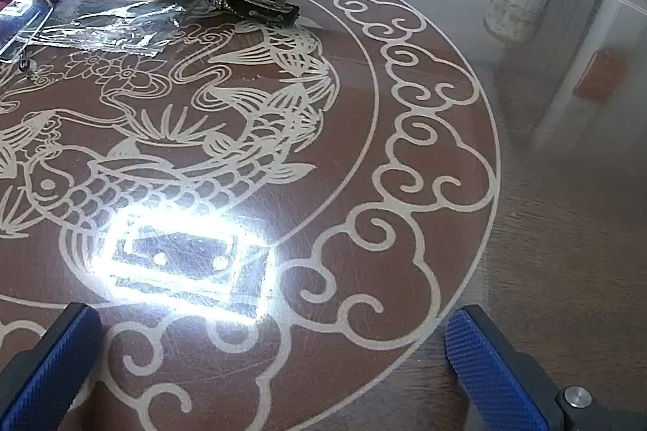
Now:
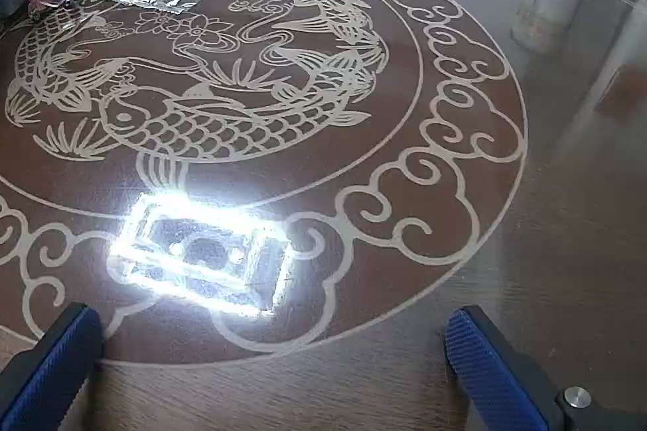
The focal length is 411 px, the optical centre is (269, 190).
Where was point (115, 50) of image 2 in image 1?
[43, 101]
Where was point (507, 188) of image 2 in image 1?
[475, 245]
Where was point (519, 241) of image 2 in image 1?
[487, 308]
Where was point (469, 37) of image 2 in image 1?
[433, 54]
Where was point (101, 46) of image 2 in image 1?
[30, 96]
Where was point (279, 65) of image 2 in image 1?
[213, 110]
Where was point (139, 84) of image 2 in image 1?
[64, 143]
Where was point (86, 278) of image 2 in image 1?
hidden
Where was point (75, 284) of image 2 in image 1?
hidden
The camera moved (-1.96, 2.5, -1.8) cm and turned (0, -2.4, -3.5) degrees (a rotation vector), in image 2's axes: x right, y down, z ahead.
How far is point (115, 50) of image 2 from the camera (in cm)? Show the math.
In image 1: (43, 101)
Lens distortion: too large to triangulate
Depth ≈ 20.5 cm
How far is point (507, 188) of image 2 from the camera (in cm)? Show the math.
In image 1: (475, 245)
Lens distortion: too large to triangulate
Depth ≈ 14.9 cm
